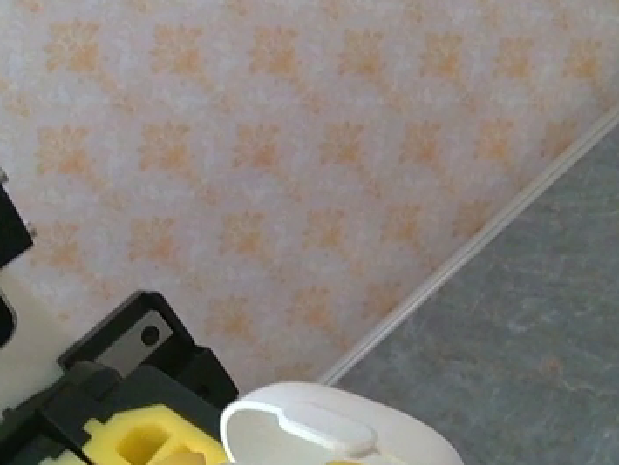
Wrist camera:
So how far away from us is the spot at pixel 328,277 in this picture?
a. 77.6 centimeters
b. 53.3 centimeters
a.
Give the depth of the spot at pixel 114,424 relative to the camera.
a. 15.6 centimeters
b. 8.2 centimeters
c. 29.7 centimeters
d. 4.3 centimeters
a.
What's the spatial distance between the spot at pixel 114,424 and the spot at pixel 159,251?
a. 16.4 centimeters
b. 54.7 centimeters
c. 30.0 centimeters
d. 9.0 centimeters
b.
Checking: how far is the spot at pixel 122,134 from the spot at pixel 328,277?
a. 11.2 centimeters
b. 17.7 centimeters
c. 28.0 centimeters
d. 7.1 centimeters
c.
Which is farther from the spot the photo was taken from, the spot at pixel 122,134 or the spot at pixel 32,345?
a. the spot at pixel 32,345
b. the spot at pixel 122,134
b.
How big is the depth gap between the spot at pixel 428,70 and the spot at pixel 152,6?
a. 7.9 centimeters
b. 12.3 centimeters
b.
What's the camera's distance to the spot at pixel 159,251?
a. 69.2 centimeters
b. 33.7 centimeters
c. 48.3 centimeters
a.
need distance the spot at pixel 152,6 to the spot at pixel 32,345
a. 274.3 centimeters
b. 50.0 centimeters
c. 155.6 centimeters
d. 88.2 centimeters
b.
